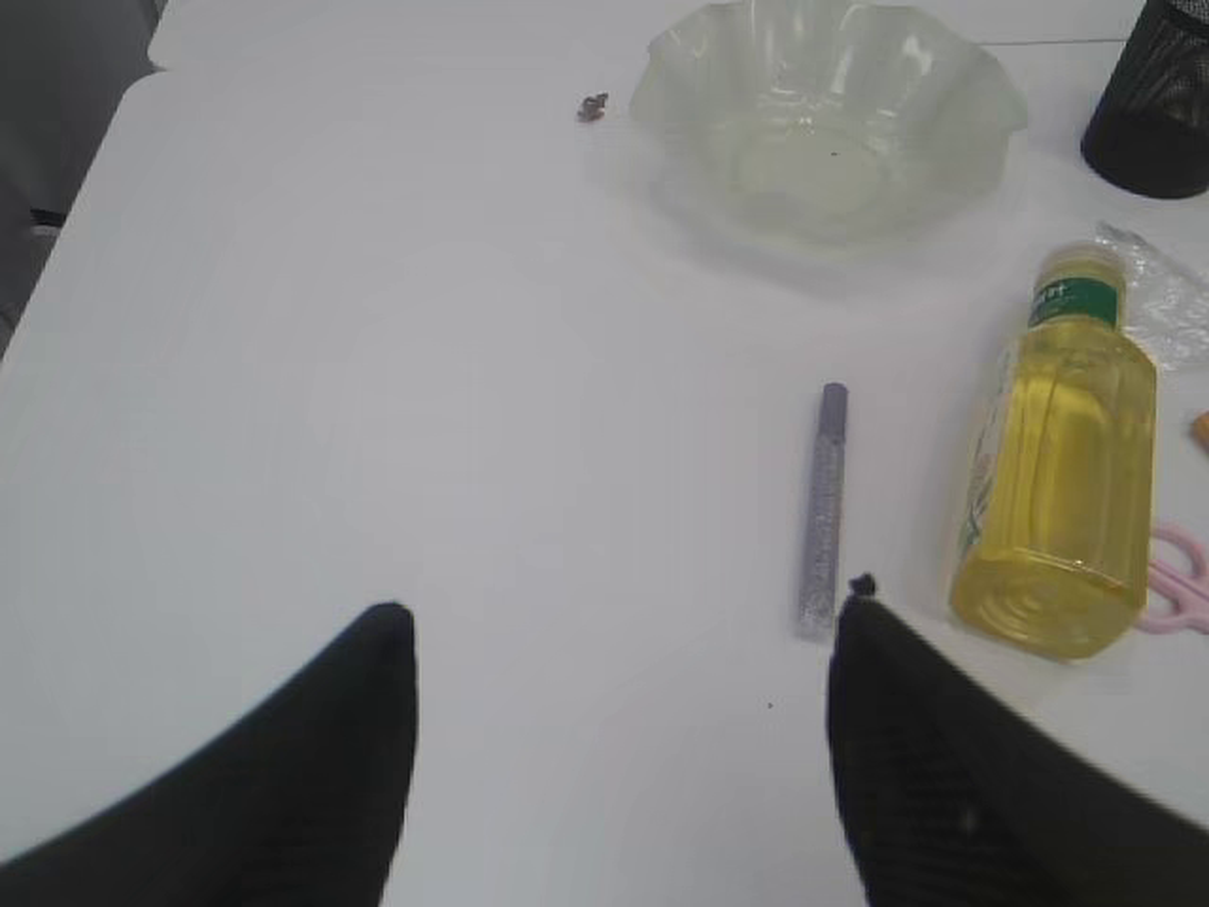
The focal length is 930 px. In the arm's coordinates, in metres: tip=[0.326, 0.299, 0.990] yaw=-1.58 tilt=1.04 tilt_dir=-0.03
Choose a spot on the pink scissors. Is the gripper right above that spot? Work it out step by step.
Pink scissors: at (1185, 590)
Going straight down, the gripper lands: below the image
Gap right in the image: about 0.239 m
Gap up in the image: about 0.138 m
Image right, in the arm's axes = (cos(yaw), sin(yaw)) = (cos(-1.58), sin(-1.58)) = (-0.009, -1.000)
Image up, in the arm's axes = (-sin(yaw), cos(yaw)) = (1.000, -0.009)
Move = gap right * image right + gap up * image up = 0.239 * (-0.009, -1.000) + 0.138 * (1.000, -0.009) = (0.136, -0.240) m
Goal = tip + move = (0.326, 0.299) + (0.136, -0.240) = (0.462, 0.059) m
Distance to move = sqrt(0.136^2 + (-0.240)^2) = 0.276 m
Lined up (within 0.02 m)? 0.276 >= 0.02, so no
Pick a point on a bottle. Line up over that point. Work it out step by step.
Bottle: at (1055, 528)
Going straight down, the gripper lands: below the image
Gap right in the image: about 0.166 m
Gap up in the image: about 0.137 m
Image right, in the arm's axes = (cos(yaw), sin(yaw)) = (cos(-1.58), sin(-1.58)) = (-0.009, -1.000)
Image up, in the arm's axes = (-sin(yaw), cos(yaw)) = (1.000, -0.009)
Move = gap right * image right + gap up * image up = 0.166 * (-0.009, -1.000) + 0.137 * (1.000, -0.009) = (0.136, -0.167) m
Goal = tip + move = (0.326, 0.299) + (0.136, -0.167) = (0.462, 0.132) m
Distance to move = sqrt(0.136^2 + (-0.167)^2) = 0.215 m
Lined up before the move (within 0.02 m)? 0.215 >= 0.02, so no
